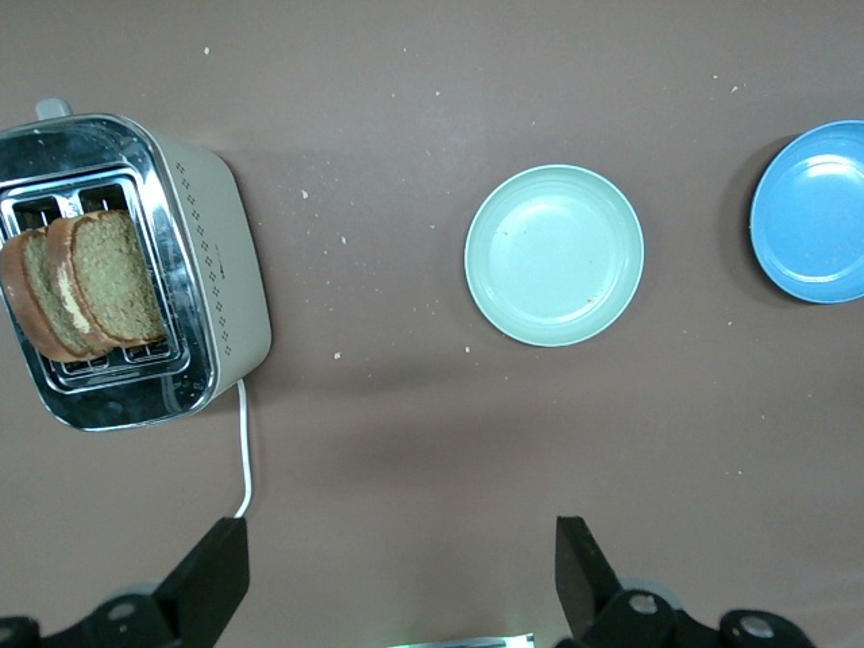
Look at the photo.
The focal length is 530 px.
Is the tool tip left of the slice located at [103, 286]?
no
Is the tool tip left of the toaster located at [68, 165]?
no
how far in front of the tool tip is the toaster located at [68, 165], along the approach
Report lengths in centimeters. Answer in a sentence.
Only counting the approach direction, the toaster located at [68, 165] is forward of the fingertip plane by 24.4 cm.
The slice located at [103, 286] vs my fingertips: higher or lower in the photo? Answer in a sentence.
In the photo, the slice located at [103, 286] appears higher than the fingertips.
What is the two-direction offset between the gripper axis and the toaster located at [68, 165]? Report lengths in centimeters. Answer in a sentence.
The in-plane displacement from the gripper axis to the toaster located at [68, 165] amounts to 26.9 cm to the left and 16.6 cm up.
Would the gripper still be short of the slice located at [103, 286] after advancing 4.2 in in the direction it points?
yes
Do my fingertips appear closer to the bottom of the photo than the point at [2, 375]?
Yes.
